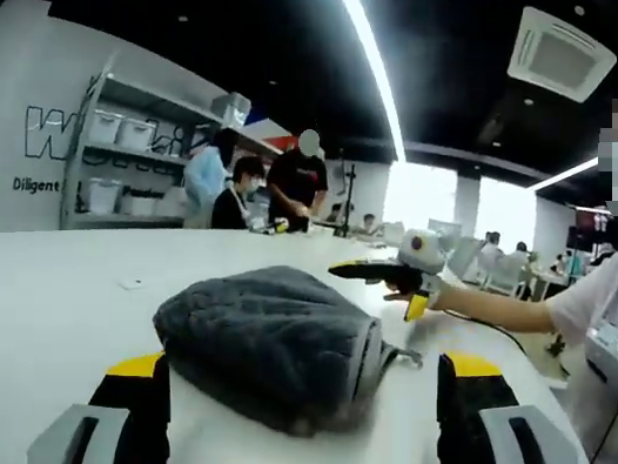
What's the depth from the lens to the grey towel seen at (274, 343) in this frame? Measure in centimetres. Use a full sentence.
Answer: The grey towel seen at (274, 343) lies at roughly 13.3 centimeters from the camera.
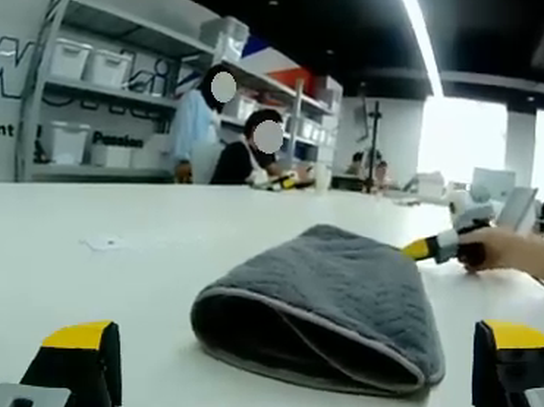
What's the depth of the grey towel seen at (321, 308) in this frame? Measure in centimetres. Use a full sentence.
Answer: The grey towel seen at (321, 308) lies at roughly 17.0 centimeters from the camera.
